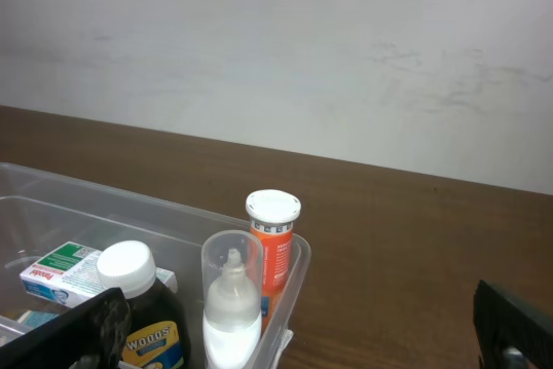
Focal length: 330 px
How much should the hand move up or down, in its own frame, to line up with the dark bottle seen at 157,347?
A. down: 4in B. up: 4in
A. down: 4in
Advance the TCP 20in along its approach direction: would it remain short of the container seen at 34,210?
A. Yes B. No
B. No
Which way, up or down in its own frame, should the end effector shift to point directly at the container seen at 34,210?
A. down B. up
A. down
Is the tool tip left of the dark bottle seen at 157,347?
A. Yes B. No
B. No
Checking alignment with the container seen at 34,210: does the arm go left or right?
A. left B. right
A. left
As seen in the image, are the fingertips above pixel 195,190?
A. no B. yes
A. no
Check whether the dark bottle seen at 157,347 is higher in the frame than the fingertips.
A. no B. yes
A. no
